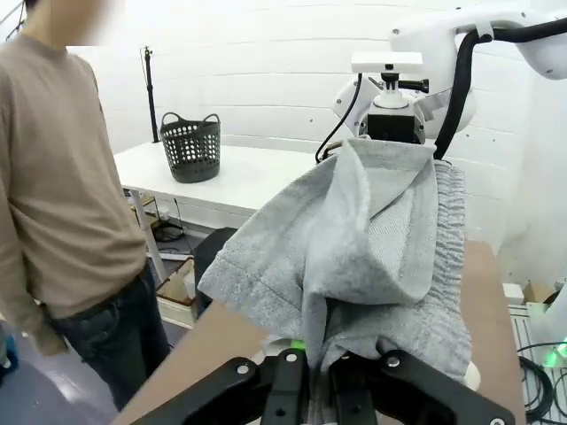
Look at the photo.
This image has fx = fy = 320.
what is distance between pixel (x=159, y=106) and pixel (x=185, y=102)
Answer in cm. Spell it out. Twenty-five centimetres.
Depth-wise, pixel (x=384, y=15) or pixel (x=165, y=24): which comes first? Pixel (x=384, y=15).
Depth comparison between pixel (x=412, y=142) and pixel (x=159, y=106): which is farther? Pixel (x=159, y=106).
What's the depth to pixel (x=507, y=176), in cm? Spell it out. One hundred forty-seven centimetres.
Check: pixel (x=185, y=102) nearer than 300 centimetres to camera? Yes.
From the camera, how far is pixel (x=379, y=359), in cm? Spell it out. Ten centimetres.
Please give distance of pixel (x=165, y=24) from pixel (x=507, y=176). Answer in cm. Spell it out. Two hundred thirty-one centimetres.
